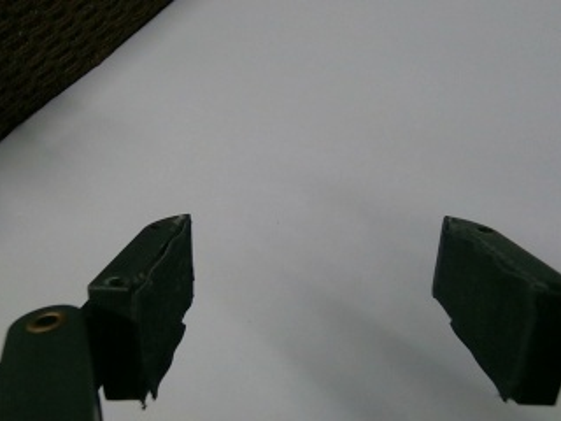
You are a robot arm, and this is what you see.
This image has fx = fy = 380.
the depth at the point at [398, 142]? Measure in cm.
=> 23.4cm or so.
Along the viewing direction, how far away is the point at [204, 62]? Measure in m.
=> I'd estimate 0.359m.
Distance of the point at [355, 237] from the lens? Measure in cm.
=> It's 20.7cm away.
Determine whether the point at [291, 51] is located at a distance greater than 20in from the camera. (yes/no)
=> no
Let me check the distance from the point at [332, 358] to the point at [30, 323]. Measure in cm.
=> Close to 13.9cm.
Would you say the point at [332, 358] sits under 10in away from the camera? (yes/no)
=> yes
